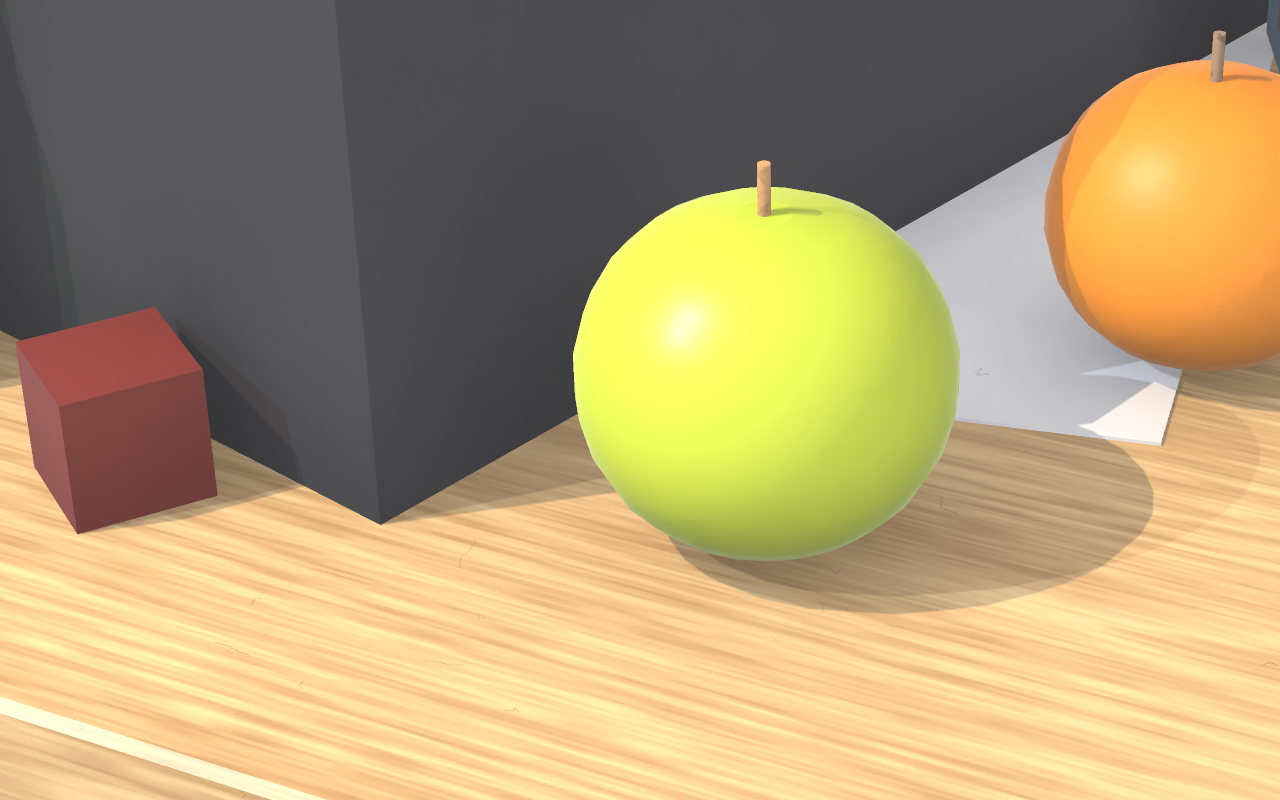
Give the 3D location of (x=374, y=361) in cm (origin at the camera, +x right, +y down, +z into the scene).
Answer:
(-5.0, -0.7, 57.9)

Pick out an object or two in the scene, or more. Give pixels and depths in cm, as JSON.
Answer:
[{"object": "cube", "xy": [117, 419], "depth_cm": 58.9}]

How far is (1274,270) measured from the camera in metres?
0.600

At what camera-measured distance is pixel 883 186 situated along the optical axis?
0.685 meters

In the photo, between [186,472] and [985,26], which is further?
[985,26]

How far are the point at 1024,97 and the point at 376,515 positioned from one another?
208 millimetres

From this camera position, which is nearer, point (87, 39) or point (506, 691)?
point (506, 691)

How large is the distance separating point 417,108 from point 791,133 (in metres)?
0.115

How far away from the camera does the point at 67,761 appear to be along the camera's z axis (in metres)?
0.546

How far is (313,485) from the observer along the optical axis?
0.607m

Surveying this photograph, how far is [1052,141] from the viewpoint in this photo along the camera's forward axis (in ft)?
2.400

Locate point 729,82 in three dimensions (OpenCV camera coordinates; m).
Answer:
(0.018, -0.065, 0.631)

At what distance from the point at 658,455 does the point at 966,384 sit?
0.351ft

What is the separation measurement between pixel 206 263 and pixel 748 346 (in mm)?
122

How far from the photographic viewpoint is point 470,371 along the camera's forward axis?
1.970 ft

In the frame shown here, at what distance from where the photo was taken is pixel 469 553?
58.6 cm

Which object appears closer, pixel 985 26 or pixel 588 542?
pixel 588 542

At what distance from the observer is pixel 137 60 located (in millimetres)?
590
